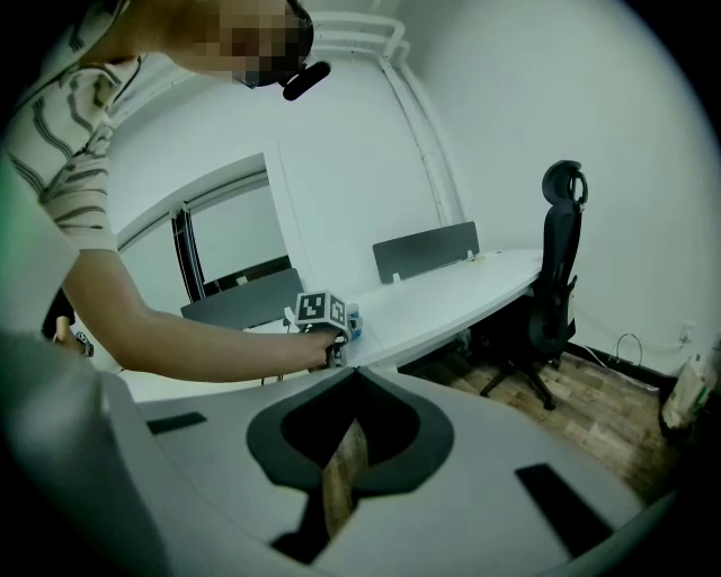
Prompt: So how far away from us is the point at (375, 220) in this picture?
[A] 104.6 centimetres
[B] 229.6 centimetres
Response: A

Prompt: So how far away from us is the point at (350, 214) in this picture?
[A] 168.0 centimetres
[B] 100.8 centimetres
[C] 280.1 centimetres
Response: B

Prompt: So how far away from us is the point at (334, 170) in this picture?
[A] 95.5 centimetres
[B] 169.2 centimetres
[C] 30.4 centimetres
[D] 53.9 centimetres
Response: A

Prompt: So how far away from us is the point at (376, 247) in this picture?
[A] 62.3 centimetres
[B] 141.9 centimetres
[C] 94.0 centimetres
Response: C

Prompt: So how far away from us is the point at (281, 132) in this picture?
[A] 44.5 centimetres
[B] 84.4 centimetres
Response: B

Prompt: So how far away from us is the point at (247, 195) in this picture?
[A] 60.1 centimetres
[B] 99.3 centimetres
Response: B

